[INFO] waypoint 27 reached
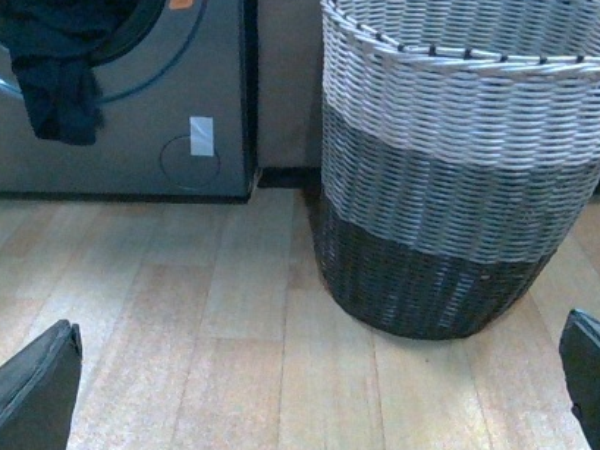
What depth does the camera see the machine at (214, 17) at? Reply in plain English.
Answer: 93.5cm.
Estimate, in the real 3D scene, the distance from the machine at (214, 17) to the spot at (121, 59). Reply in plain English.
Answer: Close to 18.3cm.
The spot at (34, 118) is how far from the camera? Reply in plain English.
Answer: Approximately 100.8cm.
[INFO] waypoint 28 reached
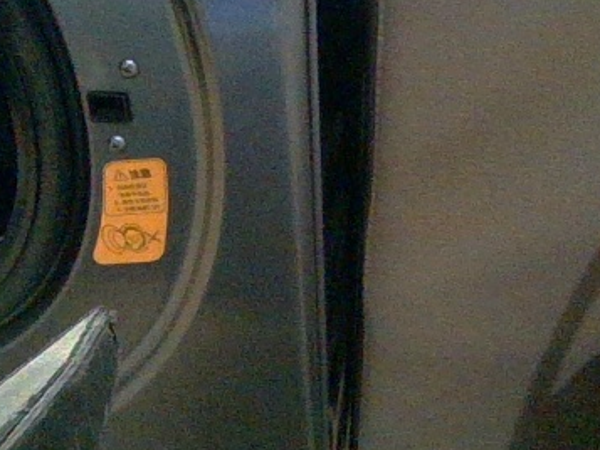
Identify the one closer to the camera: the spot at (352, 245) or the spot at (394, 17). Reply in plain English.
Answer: The spot at (394, 17) is closer.
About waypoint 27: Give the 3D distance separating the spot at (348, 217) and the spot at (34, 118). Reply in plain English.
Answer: About 59.9cm apart.
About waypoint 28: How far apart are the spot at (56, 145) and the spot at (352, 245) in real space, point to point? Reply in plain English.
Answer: About 15.5cm.
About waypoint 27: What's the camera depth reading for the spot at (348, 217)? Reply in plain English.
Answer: That's 83.3cm.
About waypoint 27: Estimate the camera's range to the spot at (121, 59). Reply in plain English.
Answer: 97.8cm.
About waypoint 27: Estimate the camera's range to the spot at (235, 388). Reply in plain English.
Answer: It's 78.4cm away.
